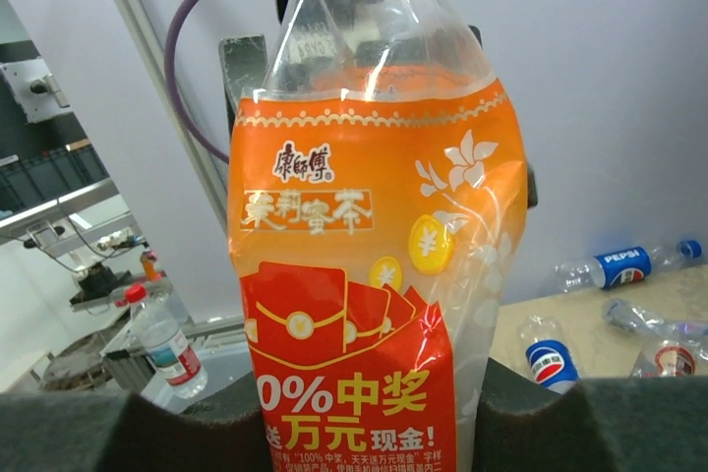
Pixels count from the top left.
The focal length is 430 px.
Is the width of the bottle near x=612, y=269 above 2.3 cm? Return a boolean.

True

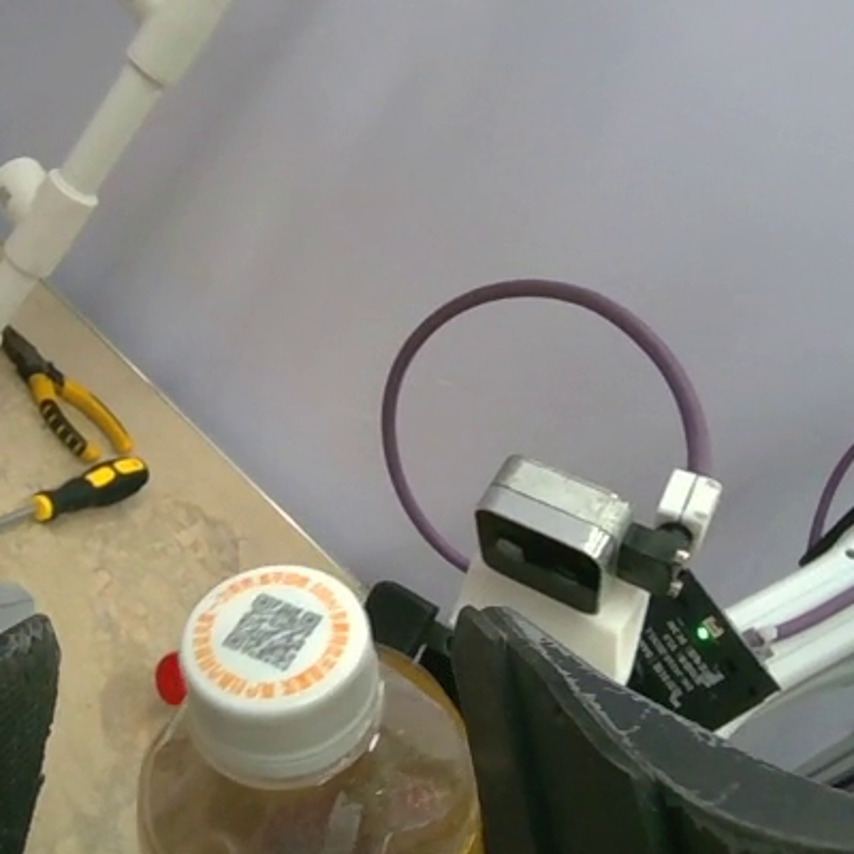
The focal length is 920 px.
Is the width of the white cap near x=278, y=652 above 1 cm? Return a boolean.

True

